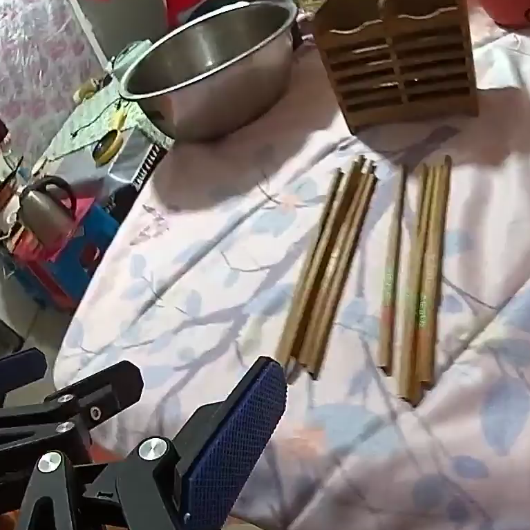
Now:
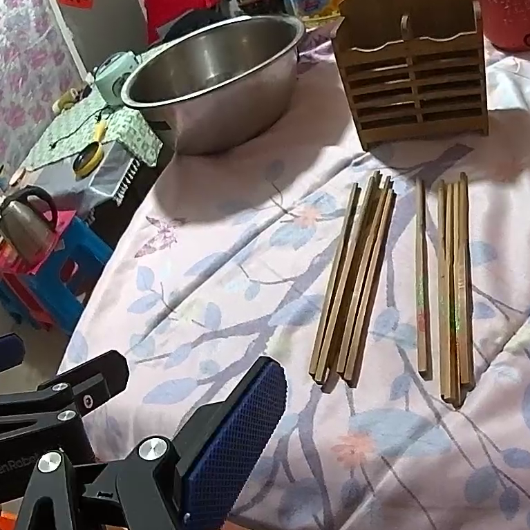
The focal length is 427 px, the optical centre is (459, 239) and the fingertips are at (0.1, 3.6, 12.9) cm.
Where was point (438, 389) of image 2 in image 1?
[397, 386]
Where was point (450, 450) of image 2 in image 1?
[399, 453]
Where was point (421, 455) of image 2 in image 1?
[370, 455]
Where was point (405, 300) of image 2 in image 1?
[373, 291]
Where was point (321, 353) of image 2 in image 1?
[287, 343]
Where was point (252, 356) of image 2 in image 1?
[225, 345]
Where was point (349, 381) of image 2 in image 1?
[311, 373]
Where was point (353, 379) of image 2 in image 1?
[315, 371]
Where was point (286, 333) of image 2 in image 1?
[258, 322]
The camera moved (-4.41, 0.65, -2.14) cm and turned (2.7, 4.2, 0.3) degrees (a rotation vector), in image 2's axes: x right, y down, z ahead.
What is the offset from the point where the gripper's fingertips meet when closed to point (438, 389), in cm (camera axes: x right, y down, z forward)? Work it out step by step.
In image 1: (397, 386)
Lens distortion: small
Corrected for the turn = (397, 386) rotated by (-2.7, -4.2, -0.3) degrees = (364, 412)
Disparity in x = 364 - 438 = -74 px
Pixels from centre = 364 - 459 = -95 px
Depth = (focal length * move right - pixels from centre * move ahead) / disparity = (427 * (-4.41) - (-95) * (-2.14)) / (-74) = (-1883.07 - 203.3) / (-74) = -2086.37 / (-74) = 28.2 cm
Right of the camera: about -1.5 cm
Down from the camera: about 10.3 cm
Offset = (right, down, depth) - fingertips = (-1.5, 10.3, 28.2) - (0.1, 3.6, 12.9) = (-1.6, 6.7, 15.3) cm
Would closing now pinch that exact spot? no
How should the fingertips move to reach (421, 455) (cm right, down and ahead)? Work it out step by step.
In image 1: (370, 455)
Lens distortion: too large to triangulate
Depth: about 23.2 cm
Right of the camera: about -2.3 cm
Down from the camera: about 13.0 cm
Offset = (right, down, depth) - fingertips = (-2.3, 13.0, 23.2) - (0.1, 3.6, 12.9) = (-2.4, 9.4, 10.3) cm
Would closing now pinch that exact spot? no
